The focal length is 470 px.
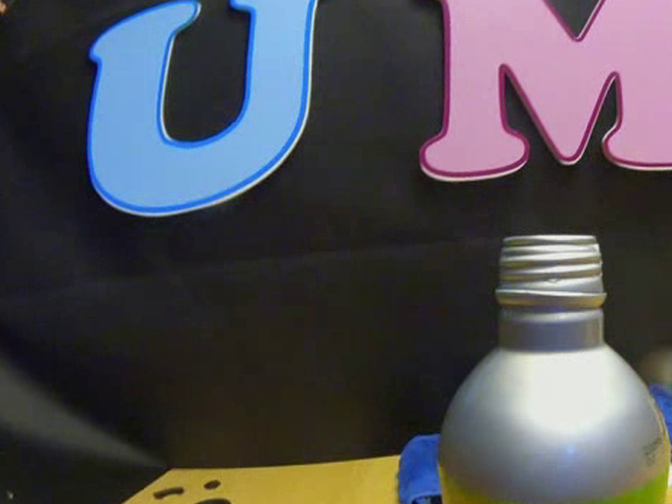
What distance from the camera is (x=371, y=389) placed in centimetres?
49.5

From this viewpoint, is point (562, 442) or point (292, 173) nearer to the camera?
point (562, 442)

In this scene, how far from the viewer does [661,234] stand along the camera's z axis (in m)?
0.437

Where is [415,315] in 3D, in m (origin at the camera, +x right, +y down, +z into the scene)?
(0.083, 0.074, 0.478)

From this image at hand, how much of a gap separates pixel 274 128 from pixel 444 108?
188 millimetres

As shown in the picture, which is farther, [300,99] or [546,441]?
[300,99]

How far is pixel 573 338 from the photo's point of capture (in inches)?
3.36

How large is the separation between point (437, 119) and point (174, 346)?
16.90 inches

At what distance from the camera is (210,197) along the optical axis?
1.734 feet

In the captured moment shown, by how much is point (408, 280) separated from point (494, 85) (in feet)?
0.837

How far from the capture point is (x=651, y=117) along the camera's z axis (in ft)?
1.407

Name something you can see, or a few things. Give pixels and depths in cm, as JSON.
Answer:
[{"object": "bottle", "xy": [553, 467], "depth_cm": 7.2}]

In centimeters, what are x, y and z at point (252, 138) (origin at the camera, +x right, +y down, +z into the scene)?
(-10.7, -14.2, 51.6)

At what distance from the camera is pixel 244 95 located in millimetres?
520

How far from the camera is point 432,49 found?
475 millimetres

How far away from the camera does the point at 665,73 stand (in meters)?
0.420

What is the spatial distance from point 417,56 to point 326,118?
123 millimetres
